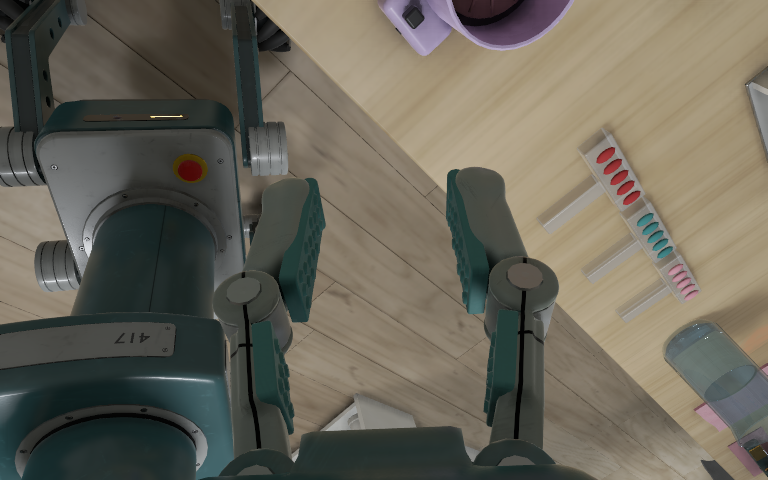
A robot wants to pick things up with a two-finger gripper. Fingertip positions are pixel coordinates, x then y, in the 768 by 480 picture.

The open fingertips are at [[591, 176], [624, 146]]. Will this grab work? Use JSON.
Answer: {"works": false, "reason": "misses"}

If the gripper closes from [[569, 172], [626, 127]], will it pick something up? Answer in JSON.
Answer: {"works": true}

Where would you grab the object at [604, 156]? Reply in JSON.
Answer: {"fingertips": [[580, 163], [613, 133]]}

